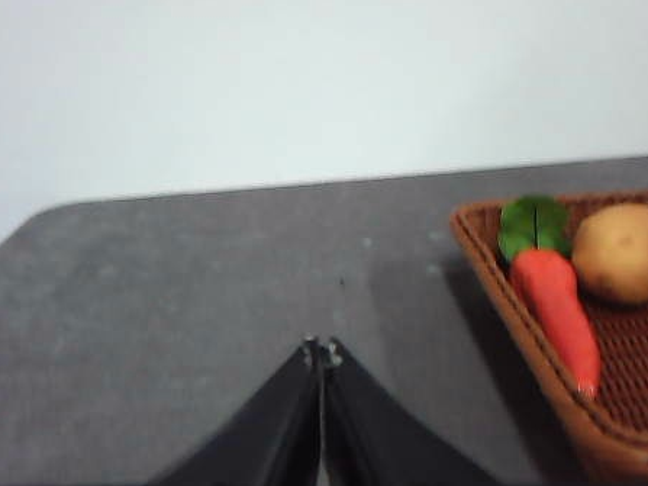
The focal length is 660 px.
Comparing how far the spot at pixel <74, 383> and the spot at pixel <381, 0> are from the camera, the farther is the spot at pixel <381, 0>.
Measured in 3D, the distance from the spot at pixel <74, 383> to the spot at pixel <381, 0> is twenty inches.
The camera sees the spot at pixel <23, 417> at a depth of sixteen inches.
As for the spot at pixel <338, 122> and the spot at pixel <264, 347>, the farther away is the spot at pixel <338, 122>.
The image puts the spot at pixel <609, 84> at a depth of thirty inches.
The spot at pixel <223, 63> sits twenty-eight inches from the camera.
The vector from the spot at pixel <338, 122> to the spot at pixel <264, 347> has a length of fifteen inches.
